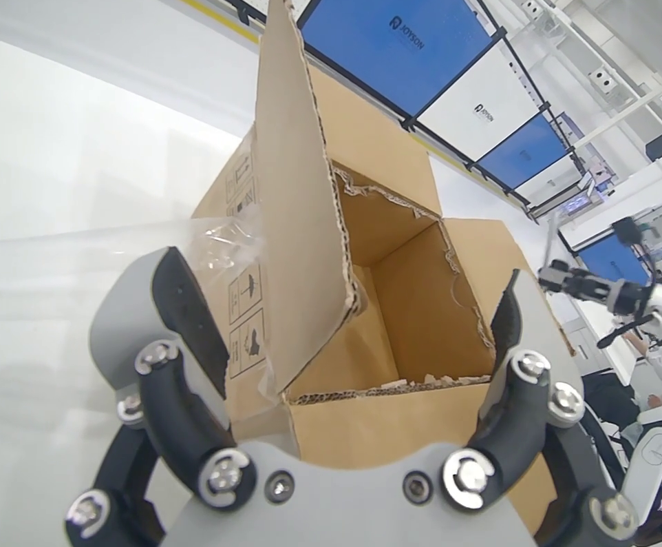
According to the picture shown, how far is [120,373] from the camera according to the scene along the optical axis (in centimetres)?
8.4

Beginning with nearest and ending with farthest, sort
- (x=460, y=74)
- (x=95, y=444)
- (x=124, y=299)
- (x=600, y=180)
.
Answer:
(x=124, y=299) → (x=95, y=444) → (x=460, y=74) → (x=600, y=180)

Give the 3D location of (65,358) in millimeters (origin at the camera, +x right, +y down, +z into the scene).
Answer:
(-208, 66, 262)

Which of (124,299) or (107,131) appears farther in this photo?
(107,131)

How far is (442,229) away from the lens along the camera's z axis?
0.469 metres

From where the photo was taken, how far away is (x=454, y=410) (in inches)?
10.61

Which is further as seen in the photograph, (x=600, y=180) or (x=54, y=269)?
(x=600, y=180)

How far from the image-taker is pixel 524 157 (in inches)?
164.91

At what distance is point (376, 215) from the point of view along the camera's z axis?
1.484 feet

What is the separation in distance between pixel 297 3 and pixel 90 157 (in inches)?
91.47

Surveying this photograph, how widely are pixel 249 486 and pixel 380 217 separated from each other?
0.420 meters

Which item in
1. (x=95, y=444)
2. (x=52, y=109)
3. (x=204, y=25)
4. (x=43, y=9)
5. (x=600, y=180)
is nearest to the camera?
(x=95, y=444)

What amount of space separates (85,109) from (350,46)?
2.535 meters

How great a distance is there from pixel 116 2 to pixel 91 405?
196.8cm

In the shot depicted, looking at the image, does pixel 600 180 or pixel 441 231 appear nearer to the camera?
pixel 441 231

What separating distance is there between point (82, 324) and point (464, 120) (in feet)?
12.561

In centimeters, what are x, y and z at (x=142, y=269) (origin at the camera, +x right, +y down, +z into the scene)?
(-5.3, -0.1, 9.4)

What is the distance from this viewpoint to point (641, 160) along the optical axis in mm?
5398

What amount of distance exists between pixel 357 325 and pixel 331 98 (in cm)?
31.0

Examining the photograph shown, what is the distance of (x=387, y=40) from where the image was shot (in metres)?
2.354

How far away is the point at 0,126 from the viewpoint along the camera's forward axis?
303 mm

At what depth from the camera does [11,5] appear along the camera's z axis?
1.077 metres

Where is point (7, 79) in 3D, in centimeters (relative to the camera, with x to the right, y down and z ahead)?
(-33.8, -20.0, 32.4)
